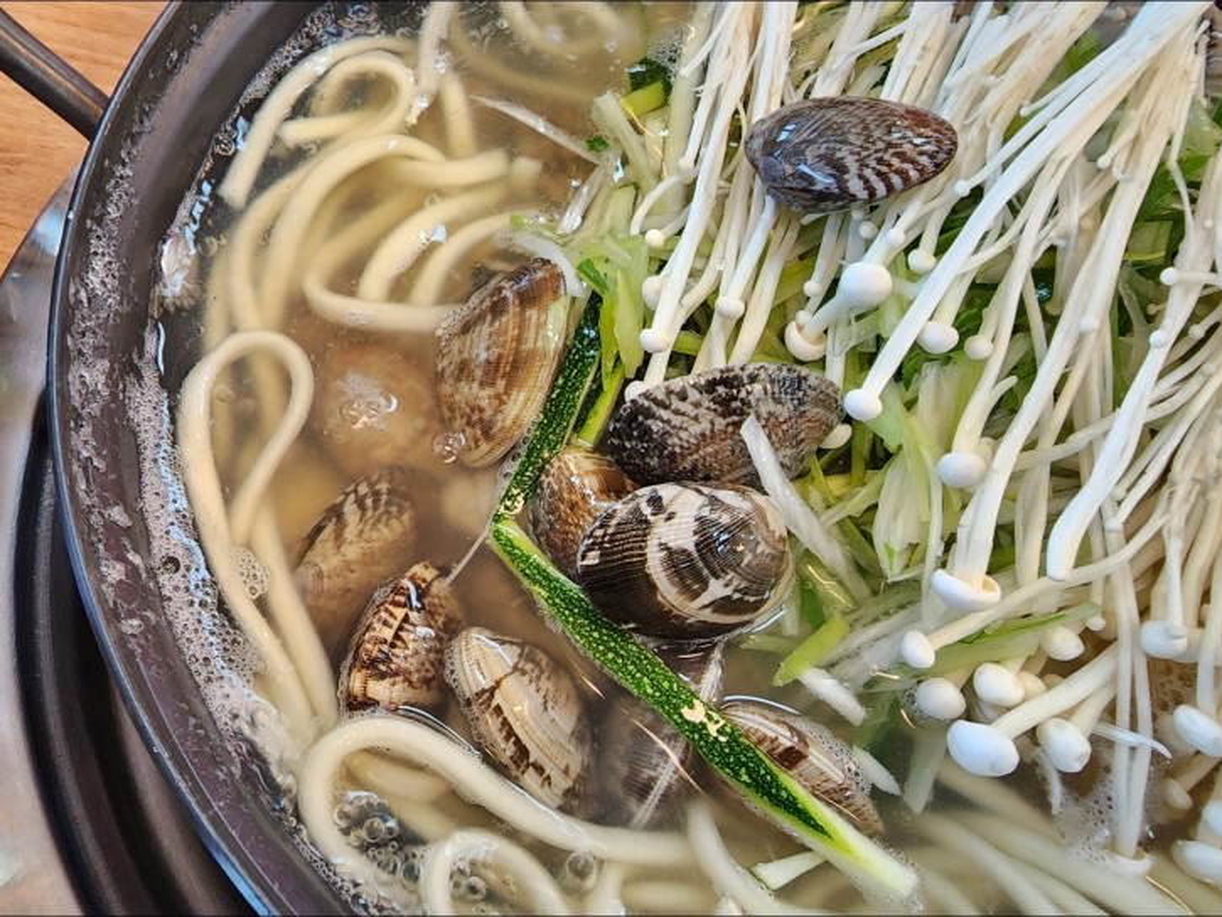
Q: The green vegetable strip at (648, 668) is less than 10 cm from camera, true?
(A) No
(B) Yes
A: A
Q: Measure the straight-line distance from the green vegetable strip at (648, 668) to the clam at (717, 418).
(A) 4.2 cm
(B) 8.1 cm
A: A
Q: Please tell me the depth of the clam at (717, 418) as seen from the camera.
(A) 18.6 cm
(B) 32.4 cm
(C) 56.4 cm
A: A
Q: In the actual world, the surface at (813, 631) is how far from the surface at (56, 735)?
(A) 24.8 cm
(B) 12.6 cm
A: B
